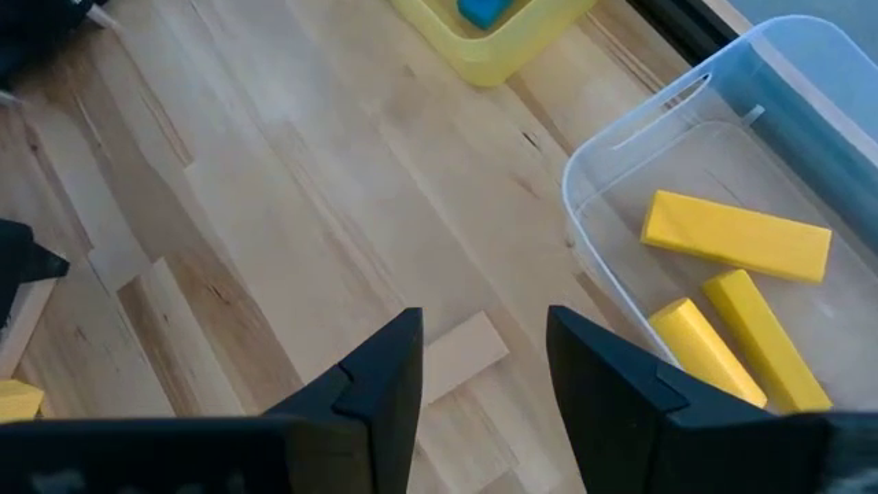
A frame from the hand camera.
Gripper vs the yellow bar @ (705, 357) in the camera picture: move up or move down to point straight at it? Answer in JSON.
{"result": "down"}
Gripper vs the yellow bin @ (486, 54) in the camera picture: move up or move down to point straight at it? Answer in JSON.
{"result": "up"}
The yellow block @ (775, 246) is on the left or the right of the end effector? Answer in JSON.
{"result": "right"}
How far across, left or right, is the yellow bar @ (705, 357) from the jaws? (Unit: m) No need to be exact. Answer in JSON. Use signs: + is left.
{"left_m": -0.12}
